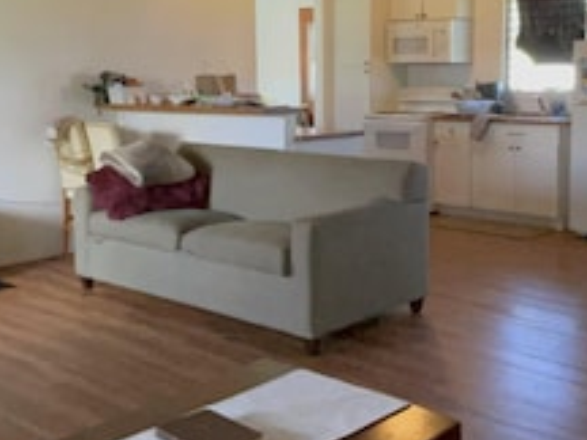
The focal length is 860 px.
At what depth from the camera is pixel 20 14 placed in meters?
5.48

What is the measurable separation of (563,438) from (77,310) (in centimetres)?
262

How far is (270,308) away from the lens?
3.88 metres

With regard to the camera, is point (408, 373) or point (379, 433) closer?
point (379, 433)

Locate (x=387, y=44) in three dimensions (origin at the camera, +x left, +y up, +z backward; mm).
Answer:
(-847, 1579, -7549)

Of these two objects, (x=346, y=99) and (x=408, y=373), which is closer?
(x=408, y=373)

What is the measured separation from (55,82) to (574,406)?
3.98 meters

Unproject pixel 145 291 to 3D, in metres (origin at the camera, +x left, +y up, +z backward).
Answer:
(0.75, -0.36, -4.56)

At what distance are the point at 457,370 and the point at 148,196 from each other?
6.54 feet

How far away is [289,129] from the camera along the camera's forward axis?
16.6 feet

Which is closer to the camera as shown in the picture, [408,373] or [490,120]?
[408,373]

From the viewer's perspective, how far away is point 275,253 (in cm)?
383

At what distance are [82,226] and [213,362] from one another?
1.50 m

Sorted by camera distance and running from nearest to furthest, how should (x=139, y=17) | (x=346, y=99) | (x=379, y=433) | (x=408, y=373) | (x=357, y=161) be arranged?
1. (x=379, y=433)
2. (x=408, y=373)
3. (x=357, y=161)
4. (x=139, y=17)
5. (x=346, y=99)

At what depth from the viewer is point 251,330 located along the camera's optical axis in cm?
413

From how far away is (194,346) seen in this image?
3939mm

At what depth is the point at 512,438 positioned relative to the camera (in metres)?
2.89

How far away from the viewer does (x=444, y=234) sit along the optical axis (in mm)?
6226

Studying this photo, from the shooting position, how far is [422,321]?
4178 millimetres

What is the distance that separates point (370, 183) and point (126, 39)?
8.67 ft

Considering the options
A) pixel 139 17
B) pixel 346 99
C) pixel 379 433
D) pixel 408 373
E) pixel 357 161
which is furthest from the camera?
pixel 346 99

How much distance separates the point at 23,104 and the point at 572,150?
147 inches

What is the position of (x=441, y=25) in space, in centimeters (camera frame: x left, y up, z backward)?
(-127, 167, -714)
